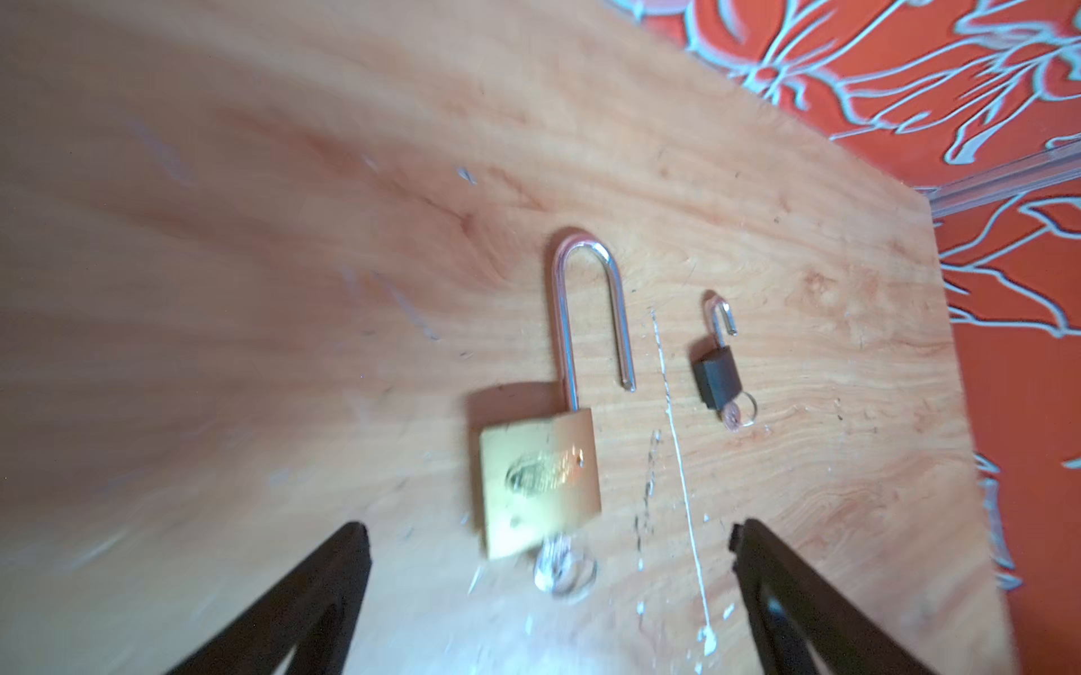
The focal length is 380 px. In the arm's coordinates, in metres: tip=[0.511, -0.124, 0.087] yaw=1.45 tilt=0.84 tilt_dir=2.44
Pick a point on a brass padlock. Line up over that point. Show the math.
Brass padlock: at (538, 455)
Where the gripper would land: (453, 491)
Gap right in the image: about 0.031 m
Gap up in the image: about 0.013 m
Image right, in the arm's axes = (cos(yaw), sin(yaw)) = (cos(1.45), sin(1.45)) = (0.121, 0.993)
Image up, in the arm's axes = (-sin(yaw), cos(yaw)) = (-0.993, 0.121)
Move = gap right * image right + gap up * image up = 0.031 * (0.121, 0.993) + 0.013 * (-0.993, 0.121) = (-0.009, 0.032) m
Target = tip + move = (0.511, -0.124) + (-0.009, 0.032) = (0.502, -0.092) m
Distance to move = sqrt((-0.009)^2 + 0.032^2) = 0.033 m
Lined up already (within 0.02 m)? 0.033 >= 0.02, so no
